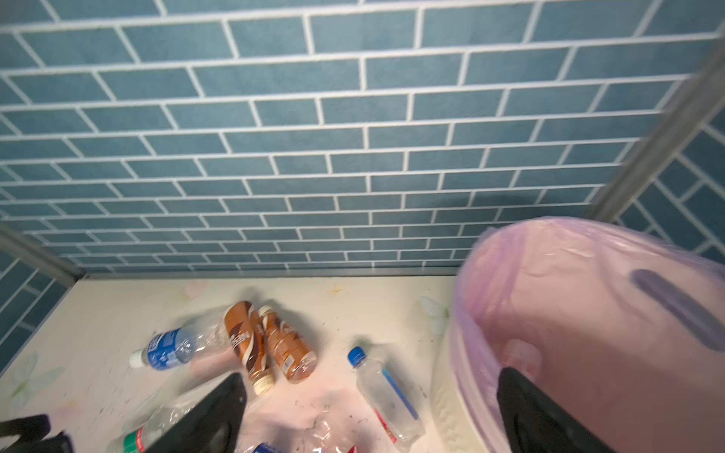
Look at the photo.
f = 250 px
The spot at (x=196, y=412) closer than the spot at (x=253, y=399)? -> yes
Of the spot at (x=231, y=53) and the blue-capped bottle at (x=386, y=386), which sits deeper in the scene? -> the blue-capped bottle at (x=386, y=386)
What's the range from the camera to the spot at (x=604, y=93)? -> 34.5 centimeters
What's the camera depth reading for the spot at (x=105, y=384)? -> 49.2 centimeters
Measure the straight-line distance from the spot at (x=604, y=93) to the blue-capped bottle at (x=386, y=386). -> 52.5 centimeters
